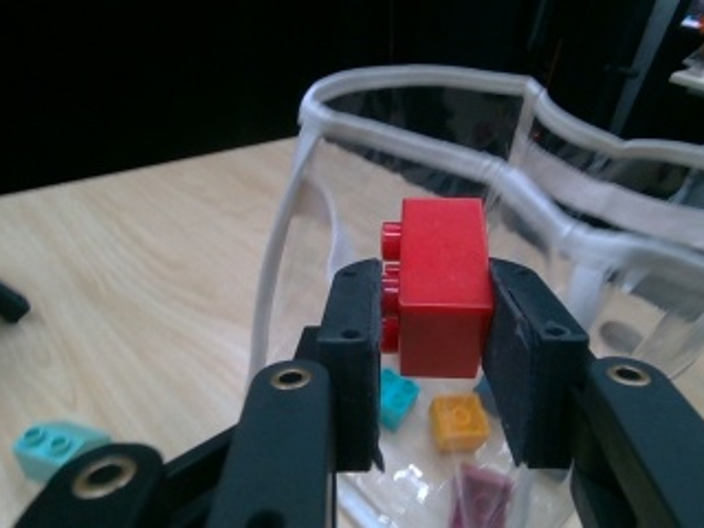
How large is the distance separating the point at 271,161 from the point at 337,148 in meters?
0.46

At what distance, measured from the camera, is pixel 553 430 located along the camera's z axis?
0.07 meters

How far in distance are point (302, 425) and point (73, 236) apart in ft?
1.64

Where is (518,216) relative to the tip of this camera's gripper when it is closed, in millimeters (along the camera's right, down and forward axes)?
(51, -26, 85)

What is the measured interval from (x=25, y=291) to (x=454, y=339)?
427 mm

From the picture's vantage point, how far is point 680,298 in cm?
16.5

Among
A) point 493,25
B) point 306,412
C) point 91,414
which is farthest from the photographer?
point 493,25

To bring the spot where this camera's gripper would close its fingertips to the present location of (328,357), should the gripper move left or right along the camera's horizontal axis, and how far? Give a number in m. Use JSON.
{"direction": "left", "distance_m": 0.022}

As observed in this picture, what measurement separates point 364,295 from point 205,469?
0.04 m

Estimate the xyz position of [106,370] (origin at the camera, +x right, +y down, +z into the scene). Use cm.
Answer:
(-17.2, 7.5, 35.2)

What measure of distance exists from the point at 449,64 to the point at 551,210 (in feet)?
4.99

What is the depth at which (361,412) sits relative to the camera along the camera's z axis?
7.4 cm

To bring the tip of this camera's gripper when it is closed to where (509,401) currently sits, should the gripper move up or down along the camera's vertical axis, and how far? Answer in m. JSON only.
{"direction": "down", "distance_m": 0.018}

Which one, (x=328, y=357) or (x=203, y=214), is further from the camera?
(x=203, y=214)

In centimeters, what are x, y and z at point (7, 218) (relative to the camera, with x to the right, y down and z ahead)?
(-33.7, -4.4, 49.9)

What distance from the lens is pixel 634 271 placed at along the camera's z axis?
0.15m

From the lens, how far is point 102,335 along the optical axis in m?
0.38

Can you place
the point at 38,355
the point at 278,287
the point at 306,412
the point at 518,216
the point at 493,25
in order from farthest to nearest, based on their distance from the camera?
the point at 493,25 → the point at 38,355 → the point at 278,287 → the point at 518,216 → the point at 306,412

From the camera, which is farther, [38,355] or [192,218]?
[192,218]

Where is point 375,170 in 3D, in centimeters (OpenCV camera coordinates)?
(1.3, -4.9, 25.1)

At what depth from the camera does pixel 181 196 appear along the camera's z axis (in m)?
0.57

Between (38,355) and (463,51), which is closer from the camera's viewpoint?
(38,355)

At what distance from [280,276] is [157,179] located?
38.6 centimetres

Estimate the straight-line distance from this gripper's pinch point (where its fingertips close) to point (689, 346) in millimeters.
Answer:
141

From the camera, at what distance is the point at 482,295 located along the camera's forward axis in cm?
9.4

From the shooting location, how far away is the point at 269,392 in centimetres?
6.7

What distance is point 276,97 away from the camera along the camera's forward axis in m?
1.60
